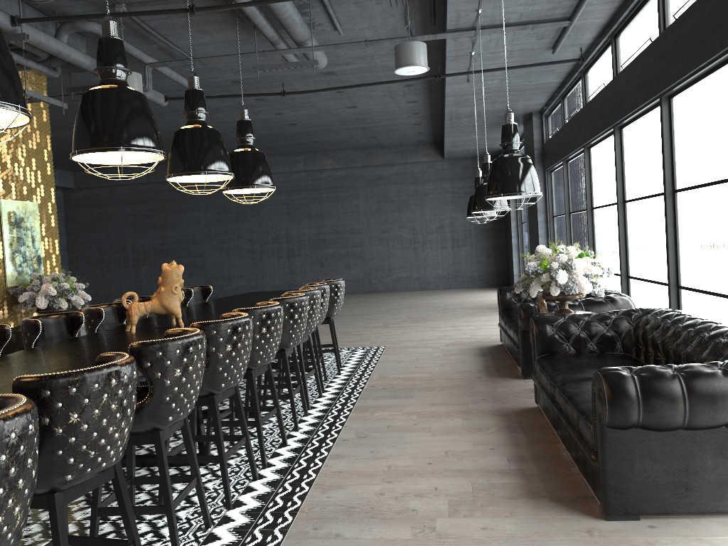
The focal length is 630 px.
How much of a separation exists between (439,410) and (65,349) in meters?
3.03

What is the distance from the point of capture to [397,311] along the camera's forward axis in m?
13.7

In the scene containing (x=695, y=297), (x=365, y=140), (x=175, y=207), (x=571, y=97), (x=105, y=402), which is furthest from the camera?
(x=175, y=207)

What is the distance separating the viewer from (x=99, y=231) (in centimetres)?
2005

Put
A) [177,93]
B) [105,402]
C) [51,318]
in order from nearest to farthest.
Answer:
[105,402]
[51,318]
[177,93]

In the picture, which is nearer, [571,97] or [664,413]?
[664,413]

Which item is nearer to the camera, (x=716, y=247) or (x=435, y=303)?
(x=716, y=247)

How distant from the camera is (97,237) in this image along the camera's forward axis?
20.1 metres

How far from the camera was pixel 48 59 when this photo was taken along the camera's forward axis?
687cm

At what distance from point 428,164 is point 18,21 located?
46.2ft

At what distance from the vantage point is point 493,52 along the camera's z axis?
801 cm

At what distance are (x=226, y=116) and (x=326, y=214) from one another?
6.38m

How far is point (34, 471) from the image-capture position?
1790mm

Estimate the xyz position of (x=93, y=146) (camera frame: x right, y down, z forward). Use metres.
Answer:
(-1.73, -0.77, 4.04)

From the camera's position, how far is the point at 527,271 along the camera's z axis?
5.61 metres

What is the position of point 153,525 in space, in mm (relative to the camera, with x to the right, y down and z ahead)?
(-1161, 1427, 3473)

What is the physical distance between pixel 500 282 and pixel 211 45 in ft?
39.9

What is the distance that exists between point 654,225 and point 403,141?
12171 millimetres

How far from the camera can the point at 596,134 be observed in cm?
803

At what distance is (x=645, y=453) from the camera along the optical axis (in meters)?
3.16

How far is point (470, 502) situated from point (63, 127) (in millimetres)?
12721

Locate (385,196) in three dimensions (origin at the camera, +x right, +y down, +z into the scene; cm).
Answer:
(65, -210, 1889)

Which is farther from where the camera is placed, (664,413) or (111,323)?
(111,323)
